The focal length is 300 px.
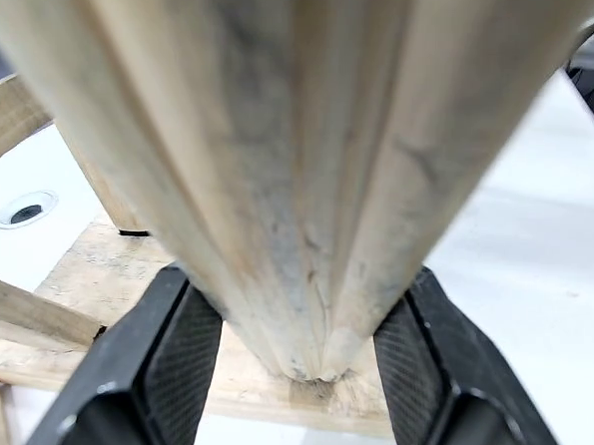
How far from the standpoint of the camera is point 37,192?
289mm

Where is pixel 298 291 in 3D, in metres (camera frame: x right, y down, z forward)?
(0.000, 0.014, 0.061)

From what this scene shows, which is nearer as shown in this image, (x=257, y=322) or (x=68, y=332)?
(x=257, y=322)

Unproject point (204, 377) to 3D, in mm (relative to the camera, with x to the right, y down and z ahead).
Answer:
(-22, 37, 71)

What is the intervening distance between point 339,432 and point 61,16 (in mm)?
152

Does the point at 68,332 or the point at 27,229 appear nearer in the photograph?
the point at 68,332

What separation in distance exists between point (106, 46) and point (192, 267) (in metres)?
0.039

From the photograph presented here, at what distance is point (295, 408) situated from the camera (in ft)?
0.407

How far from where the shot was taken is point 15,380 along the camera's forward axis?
0.160m

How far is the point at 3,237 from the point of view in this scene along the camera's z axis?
9.81 inches

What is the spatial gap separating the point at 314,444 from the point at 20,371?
162 millimetres

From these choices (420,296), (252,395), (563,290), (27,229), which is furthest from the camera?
(27,229)

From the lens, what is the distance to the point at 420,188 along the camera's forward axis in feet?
0.149

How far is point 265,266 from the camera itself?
5.7 cm

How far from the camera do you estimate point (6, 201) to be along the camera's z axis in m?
0.281

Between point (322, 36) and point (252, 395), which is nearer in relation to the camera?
point (322, 36)

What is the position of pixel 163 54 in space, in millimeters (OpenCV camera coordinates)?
(-15, -18, 35)

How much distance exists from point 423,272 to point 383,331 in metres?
0.017

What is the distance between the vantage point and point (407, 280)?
0.061 metres

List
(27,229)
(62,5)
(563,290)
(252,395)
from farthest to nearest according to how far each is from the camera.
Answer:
(27,229) > (563,290) > (252,395) > (62,5)

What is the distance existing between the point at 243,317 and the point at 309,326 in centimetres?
1.7

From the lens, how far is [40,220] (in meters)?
0.264

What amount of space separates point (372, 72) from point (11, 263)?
30.0cm
